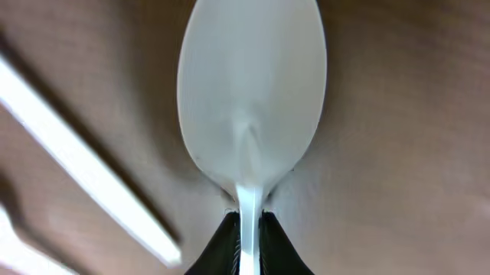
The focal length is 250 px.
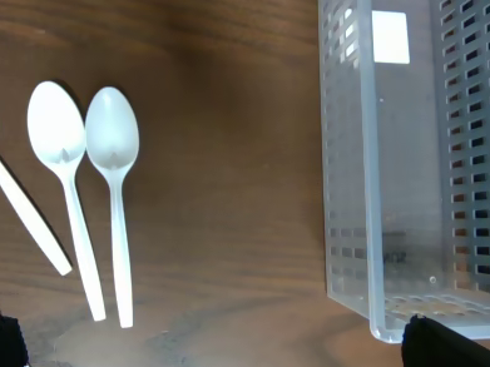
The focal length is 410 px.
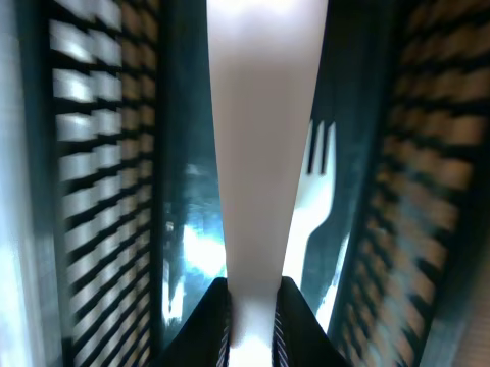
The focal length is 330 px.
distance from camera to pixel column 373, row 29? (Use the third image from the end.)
The depth at pixel column 373, row 29 is 6.9 centimetres.
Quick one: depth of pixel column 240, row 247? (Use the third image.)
The depth of pixel column 240, row 247 is 8.7 centimetres.
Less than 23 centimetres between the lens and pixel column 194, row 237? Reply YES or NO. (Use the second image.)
NO
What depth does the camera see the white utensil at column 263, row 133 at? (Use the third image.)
The white utensil at column 263, row 133 lies at roughly 7.5 centimetres from the camera.
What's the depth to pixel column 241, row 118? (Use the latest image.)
Relative to the camera, pixel column 241, row 118 sits at a depth of 7.4 centimetres.
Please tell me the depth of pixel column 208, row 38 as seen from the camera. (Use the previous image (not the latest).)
The distance between the lens and pixel column 208, row 38 is 32.1 centimetres.
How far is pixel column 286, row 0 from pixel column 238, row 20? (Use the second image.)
The Euclidean distance from pixel column 286, row 0 to pixel column 238, row 20 measures 4.5 centimetres.
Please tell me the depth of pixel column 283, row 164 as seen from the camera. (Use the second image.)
The image puts pixel column 283, row 164 at a depth of 32.3 centimetres.
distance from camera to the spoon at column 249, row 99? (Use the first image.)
The camera is separated from the spoon at column 249, row 99 by 7.4 centimetres.
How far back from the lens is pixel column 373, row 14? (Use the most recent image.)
From where the picture was taken, pixel column 373, row 14 is about 14.8 centimetres away.
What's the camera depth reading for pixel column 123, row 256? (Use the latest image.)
The camera sees pixel column 123, row 256 at a depth of 15.0 centimetres.
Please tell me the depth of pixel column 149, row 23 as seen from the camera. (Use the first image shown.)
The depth of pixel column 149, row 23 is 6.7 centimetres.
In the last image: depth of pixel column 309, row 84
The distance between the lens and pixel column 309, row 84 is 7.1 centimetres.
